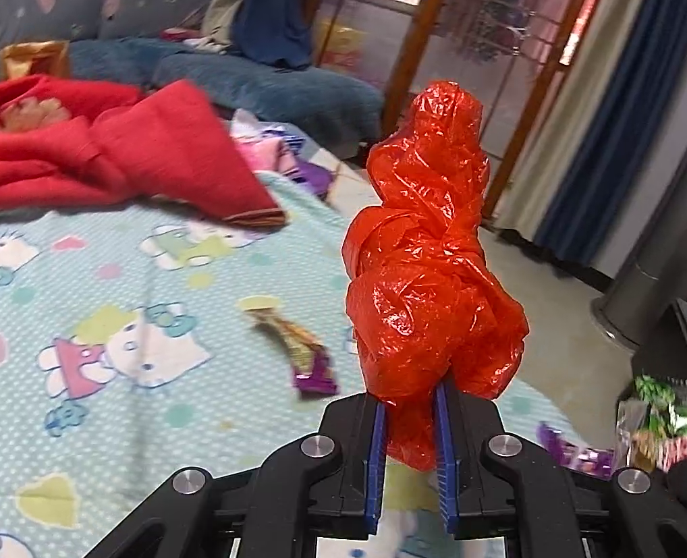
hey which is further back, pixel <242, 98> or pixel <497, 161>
pixel <497, 161>

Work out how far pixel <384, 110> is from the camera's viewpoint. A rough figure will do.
2.3 m

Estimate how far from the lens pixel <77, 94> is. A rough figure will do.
0.4 m

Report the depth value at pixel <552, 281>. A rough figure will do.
1.8 m

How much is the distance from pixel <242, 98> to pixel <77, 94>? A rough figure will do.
1.2 m

